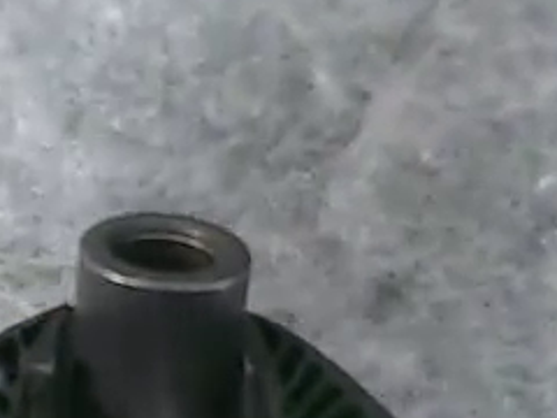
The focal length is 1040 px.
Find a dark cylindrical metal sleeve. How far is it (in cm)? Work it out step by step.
Location: (161, 279)
Opposite edges: (79, 381), (238, 396)
Apparent size = sqrt((238 - 79)**2 + (396 - 381)**2) = 160 px
Physical size ~ 1.8 cm
Depth = focal length * physical size / apparent size = 1040 * 1.8 / 160 = 11.7 cm
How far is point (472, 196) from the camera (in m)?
0.14
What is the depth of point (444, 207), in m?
0.14
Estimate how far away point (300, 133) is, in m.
0.14
